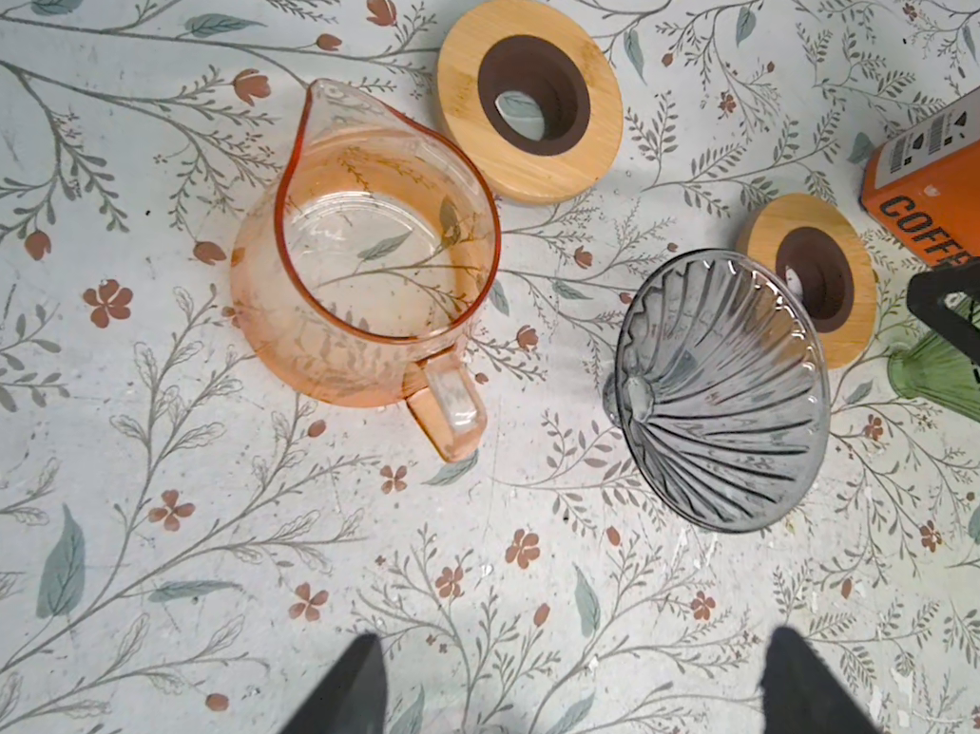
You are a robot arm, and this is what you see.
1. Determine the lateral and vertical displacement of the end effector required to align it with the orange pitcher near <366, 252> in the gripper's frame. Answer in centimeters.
left by 9.2 cm / down by 2.6 cm
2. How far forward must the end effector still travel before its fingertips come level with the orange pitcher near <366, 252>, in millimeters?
215 mm
